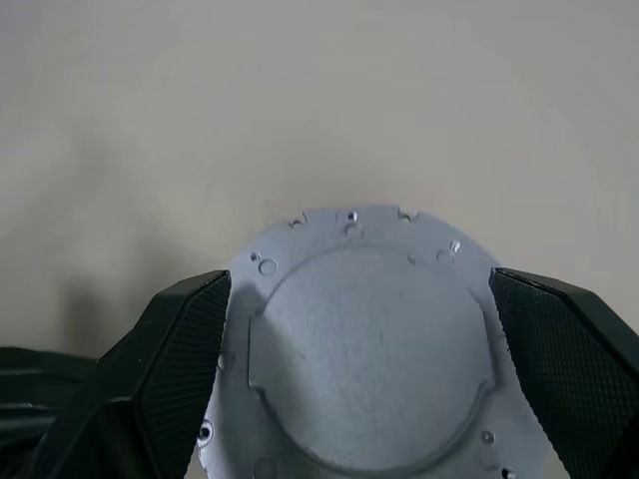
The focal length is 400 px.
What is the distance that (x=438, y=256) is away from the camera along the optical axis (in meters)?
0.10

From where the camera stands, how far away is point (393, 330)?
0.09 metres

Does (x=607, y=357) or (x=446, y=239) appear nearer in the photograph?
(x=607, y=357)

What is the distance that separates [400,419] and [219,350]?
0.142ft

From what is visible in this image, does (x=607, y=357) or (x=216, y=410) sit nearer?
(x=607, y=357)

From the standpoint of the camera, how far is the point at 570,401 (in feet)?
0.22

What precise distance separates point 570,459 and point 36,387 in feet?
0.40

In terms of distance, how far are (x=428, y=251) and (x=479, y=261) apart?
1.4 centimetres

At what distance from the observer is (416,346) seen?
0.294 ft

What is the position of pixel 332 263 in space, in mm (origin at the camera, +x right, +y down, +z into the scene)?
(5, 6, 102)

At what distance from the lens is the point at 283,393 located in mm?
88

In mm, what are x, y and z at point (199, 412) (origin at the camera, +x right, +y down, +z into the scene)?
(-23, 34, 77)

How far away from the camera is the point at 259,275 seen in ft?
0.34

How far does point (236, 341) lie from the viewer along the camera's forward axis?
0.311ft

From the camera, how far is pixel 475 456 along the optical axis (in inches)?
3.09

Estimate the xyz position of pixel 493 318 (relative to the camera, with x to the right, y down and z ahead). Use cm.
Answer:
(4.3, 1.9, 9.4)

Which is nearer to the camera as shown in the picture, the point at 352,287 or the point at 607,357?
the point at 607,357

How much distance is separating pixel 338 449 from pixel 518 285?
5.2cm

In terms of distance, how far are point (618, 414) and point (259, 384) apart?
66mm

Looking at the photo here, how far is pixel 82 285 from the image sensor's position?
16.4 centimetres

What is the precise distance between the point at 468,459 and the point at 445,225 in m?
0.06
